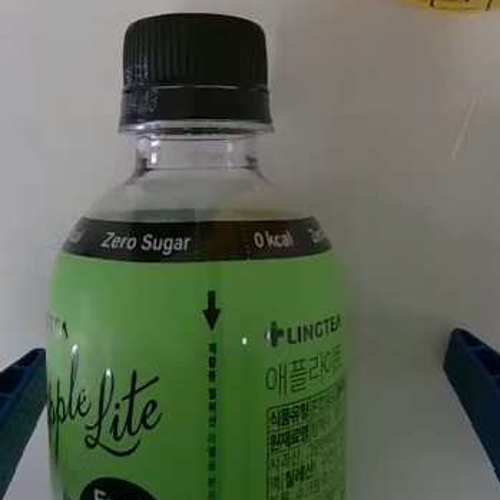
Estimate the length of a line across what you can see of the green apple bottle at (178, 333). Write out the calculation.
Real size ≈ 5.6 cm
Endpoints: (47, 333), (344, 333)
Apparent size = 344 - 47 = 297 px
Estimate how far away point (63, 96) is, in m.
0.16
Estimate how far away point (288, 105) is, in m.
0.15
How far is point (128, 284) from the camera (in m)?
0.09
